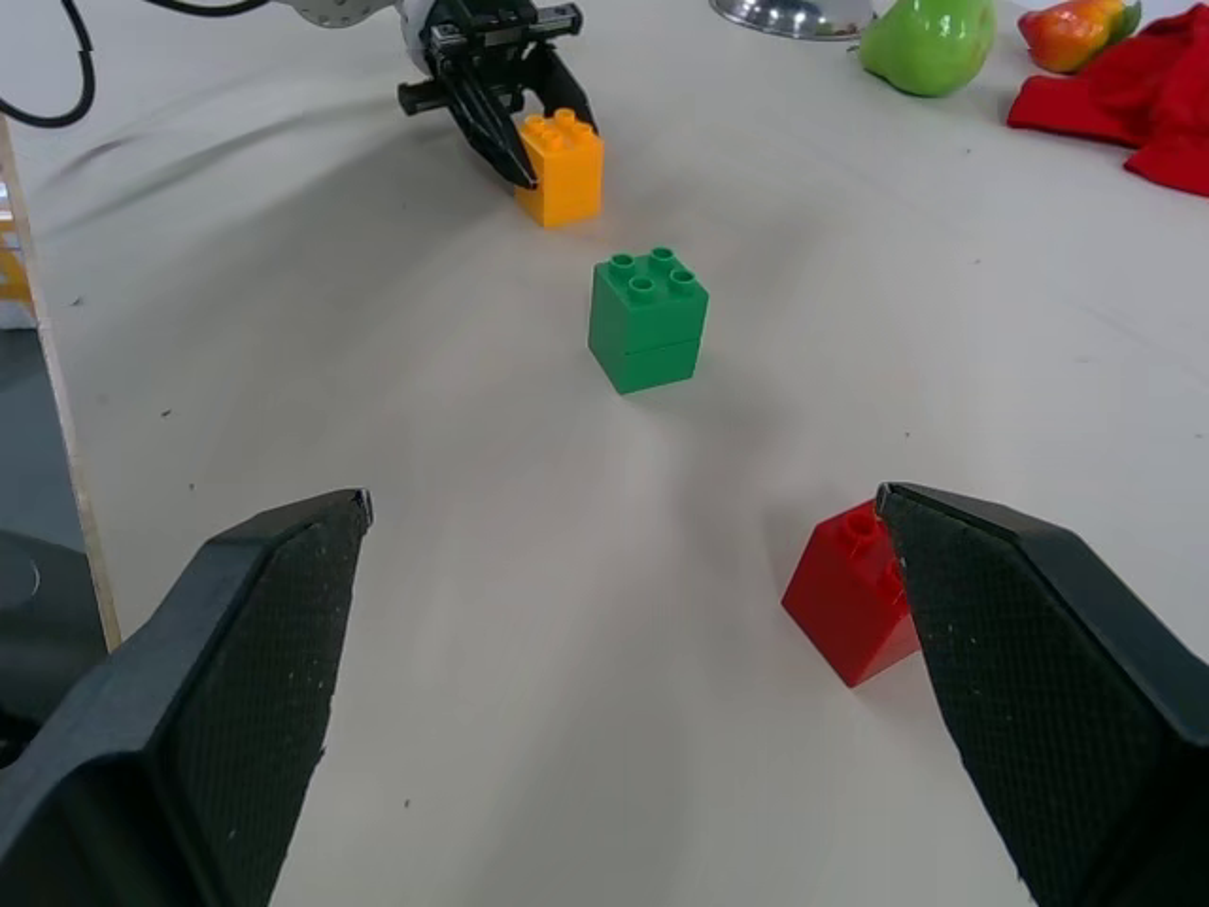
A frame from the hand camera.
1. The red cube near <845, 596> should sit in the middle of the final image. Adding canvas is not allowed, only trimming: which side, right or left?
left
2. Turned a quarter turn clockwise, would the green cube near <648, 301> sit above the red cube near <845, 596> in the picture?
yes
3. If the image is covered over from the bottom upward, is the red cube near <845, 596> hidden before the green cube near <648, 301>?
yes
